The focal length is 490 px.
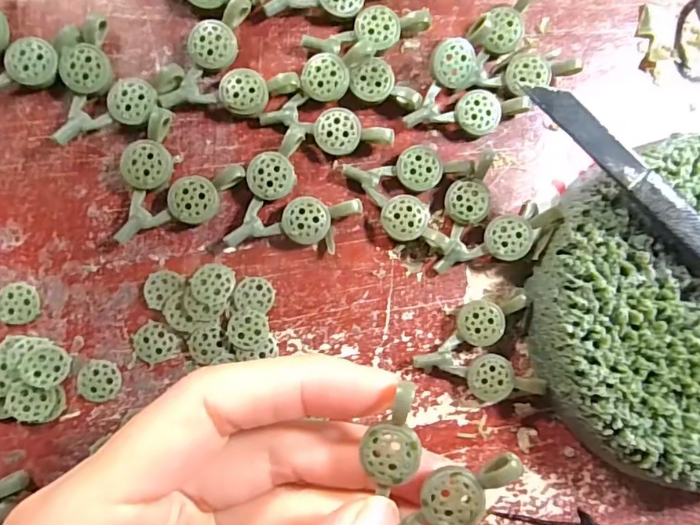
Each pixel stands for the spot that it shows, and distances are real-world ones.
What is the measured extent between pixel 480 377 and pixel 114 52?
0.481ft

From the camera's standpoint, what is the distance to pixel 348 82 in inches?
5.82

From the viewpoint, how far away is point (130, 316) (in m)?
0.14

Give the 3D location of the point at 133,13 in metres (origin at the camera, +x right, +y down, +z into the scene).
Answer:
(-0.065, -0.075, 0.151)

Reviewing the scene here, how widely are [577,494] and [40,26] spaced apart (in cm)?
21.6

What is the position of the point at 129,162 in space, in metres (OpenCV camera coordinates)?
(-0.063, -0.029, 0.142)

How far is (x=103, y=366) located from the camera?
0.14 metres

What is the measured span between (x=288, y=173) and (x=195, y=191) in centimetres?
2.7

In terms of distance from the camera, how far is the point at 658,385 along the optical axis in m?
0.13

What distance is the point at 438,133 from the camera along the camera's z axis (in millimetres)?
157

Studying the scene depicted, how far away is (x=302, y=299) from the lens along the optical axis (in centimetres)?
14.9

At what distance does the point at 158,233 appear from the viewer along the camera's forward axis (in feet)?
0.48

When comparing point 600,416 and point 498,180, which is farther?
point 498,180

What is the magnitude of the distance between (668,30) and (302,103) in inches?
4.97

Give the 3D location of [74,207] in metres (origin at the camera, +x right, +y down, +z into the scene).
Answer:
(-0.080, -0.016, 0.145)

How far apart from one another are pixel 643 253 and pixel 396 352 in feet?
0.25

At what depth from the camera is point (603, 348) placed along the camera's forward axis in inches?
5.27

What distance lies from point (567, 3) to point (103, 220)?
163 millimetres

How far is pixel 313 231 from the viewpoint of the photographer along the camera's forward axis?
14.6 centimetres

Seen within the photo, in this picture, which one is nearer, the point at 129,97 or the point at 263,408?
the point at 263,408
